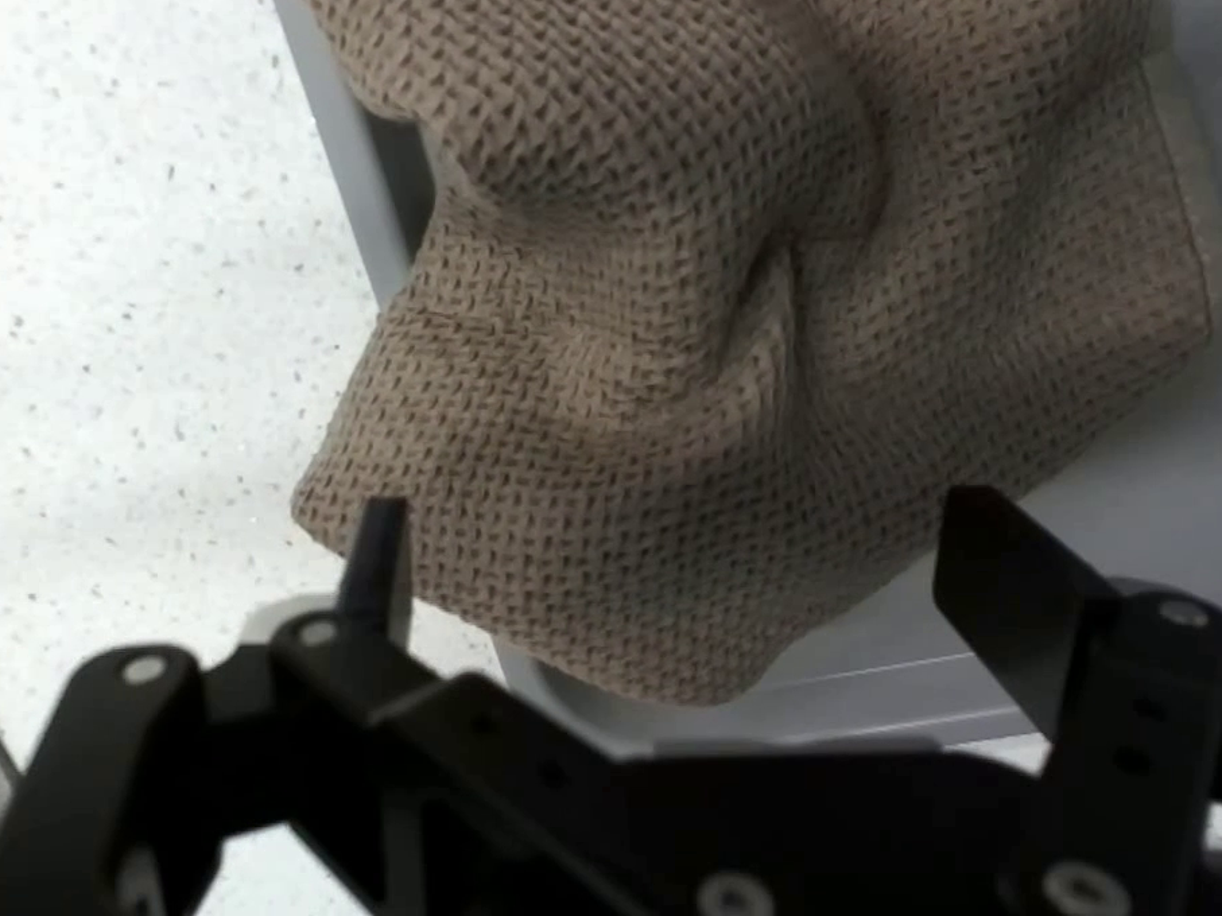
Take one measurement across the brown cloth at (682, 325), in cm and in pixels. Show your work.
Actual span ≈ 19.4 cm
Endpoints: (377, 325), (1211, 325)
Span in the image = 1211 − 377 = 834 px
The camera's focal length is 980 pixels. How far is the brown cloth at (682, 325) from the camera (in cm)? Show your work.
Distance from the camera = focal length × actual span / span in the image = 980 × 19.4 / 834 = 22.8 cm
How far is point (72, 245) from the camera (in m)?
0.261
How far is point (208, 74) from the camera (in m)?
0.239
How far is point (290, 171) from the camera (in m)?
0.249
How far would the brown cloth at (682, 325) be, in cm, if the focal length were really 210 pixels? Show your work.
Distance from the camera = focal length × actual span / span in the image = 210 × 19.4 / 834 = 4.9 cm
